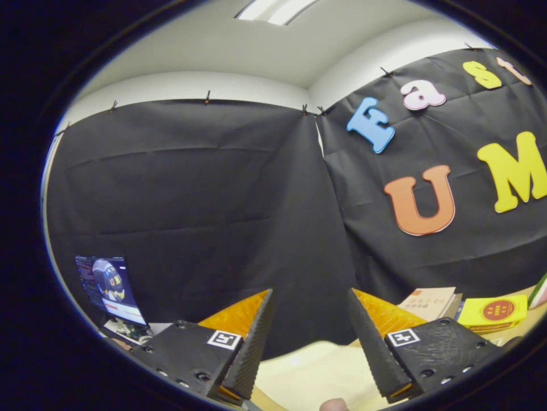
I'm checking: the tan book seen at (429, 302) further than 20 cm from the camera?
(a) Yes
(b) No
a
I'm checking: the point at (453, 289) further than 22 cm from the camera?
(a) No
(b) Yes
b
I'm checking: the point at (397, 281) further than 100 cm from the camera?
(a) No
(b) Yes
a
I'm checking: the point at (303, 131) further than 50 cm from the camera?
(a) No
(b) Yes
b
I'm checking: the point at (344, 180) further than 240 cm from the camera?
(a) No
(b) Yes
a
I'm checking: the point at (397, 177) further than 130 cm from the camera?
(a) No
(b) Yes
a
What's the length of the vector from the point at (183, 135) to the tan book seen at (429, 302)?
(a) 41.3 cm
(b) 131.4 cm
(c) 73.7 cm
b
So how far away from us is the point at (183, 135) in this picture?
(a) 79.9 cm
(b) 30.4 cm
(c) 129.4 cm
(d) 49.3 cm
a
